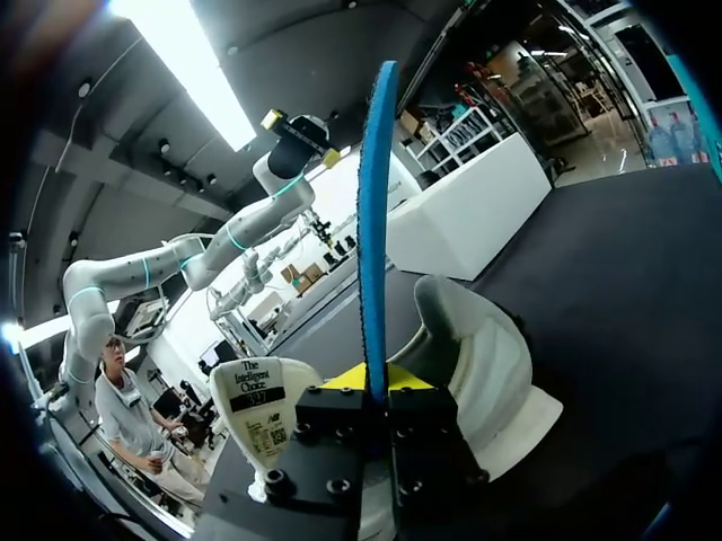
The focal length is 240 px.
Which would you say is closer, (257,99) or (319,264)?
(257,99)

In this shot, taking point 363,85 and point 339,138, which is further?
point 339,138

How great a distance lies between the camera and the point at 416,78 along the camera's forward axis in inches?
120.79

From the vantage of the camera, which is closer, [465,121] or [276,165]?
[276,165]

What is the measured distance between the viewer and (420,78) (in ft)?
9.982

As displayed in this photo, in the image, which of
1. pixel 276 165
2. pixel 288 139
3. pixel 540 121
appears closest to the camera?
pixel 288 139

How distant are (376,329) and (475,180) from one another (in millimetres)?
328

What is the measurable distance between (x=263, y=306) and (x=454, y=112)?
4750 mm

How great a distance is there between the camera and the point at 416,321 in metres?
0.366

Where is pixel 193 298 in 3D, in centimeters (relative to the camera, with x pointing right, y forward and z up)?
(-411.0, 409.3, -46.2)

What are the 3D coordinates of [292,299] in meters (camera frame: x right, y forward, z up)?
(-1.663, 4.403, -0.426)

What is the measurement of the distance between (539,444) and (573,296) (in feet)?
0.466

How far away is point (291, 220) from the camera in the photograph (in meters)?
0.582

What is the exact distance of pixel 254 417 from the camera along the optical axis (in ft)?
0.322

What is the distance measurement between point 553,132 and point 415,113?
9.899 ft

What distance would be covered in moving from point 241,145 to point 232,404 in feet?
8.809

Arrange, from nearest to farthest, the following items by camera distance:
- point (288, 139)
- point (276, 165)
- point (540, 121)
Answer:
point (288, 139)
point (276, 165)
point (540, 121)

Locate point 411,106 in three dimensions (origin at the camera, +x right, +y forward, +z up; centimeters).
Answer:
(65.7, 378.4, 339.5)

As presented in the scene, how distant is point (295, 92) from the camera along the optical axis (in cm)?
271.3

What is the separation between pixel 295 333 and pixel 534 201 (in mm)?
1126

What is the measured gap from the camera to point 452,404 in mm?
77

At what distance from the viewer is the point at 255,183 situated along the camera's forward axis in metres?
4.174

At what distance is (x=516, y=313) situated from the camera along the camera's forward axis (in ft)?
0.720
